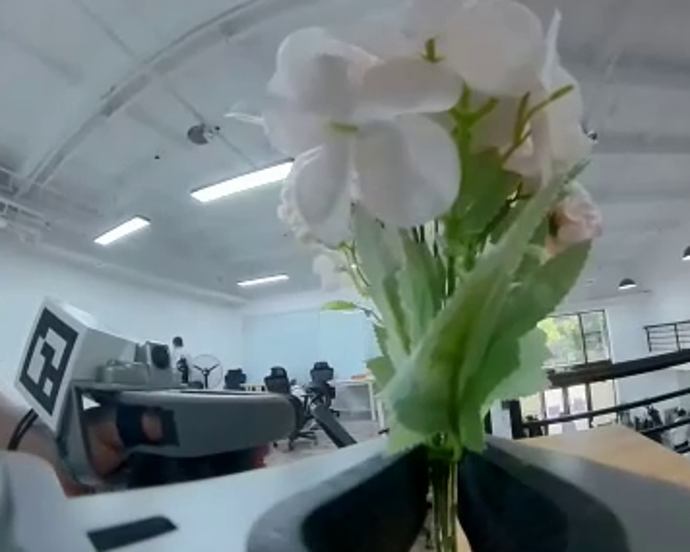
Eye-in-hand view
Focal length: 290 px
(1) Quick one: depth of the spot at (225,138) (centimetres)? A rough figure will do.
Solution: 337 cm.
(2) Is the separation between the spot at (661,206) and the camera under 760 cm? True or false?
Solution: True.
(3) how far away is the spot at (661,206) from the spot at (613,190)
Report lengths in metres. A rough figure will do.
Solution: Straight line: 1.57 m.
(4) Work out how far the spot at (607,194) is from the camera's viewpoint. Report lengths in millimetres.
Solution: Somewhere near 3772 mm.
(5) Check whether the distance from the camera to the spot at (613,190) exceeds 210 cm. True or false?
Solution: True.
